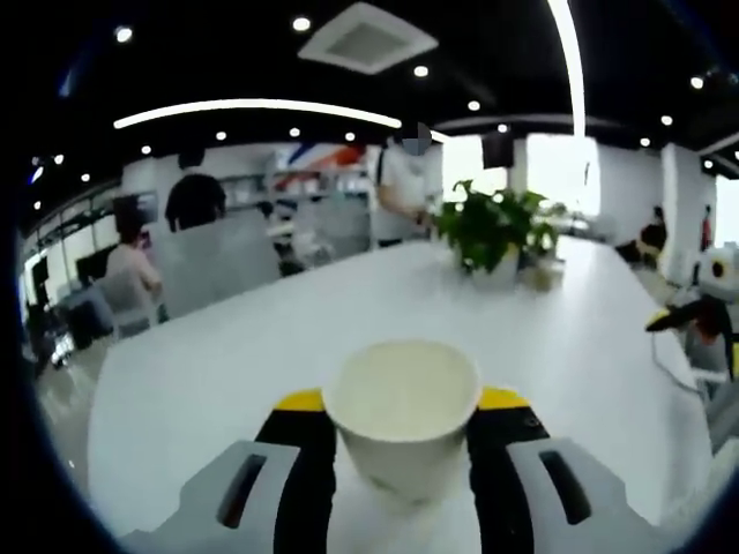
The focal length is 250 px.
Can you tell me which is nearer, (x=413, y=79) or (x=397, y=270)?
(x=397, y=270)

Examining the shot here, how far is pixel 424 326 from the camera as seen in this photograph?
0.496m

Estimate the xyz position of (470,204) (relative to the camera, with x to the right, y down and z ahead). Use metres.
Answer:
(0.191, -0.197, 0.570)

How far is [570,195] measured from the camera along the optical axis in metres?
3.847

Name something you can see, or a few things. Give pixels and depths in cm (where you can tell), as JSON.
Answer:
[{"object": "toy penguin", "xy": [710, 306]}, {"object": "white paper cup", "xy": [403, 418]}, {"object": "potted plant", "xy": [499, 224], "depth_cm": 54.9}, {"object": "white table", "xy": [232, 358], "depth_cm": 38.7}]

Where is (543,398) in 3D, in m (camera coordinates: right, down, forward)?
(0.210, 0.162, 0.272)

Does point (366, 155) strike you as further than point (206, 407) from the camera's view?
Yes

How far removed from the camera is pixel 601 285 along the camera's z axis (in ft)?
2.035

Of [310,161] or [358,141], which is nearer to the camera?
[310,161]

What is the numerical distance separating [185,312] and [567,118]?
17.653 feet

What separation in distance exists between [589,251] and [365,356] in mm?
1554

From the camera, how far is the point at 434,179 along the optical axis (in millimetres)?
5900

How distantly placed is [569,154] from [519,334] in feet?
17.591

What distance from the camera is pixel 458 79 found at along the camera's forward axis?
8.713 ft

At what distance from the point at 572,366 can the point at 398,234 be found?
3.926ft

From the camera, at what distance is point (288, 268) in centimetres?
243.8

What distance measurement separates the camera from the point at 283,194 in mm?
4497

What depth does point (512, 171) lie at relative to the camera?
463.5 cm
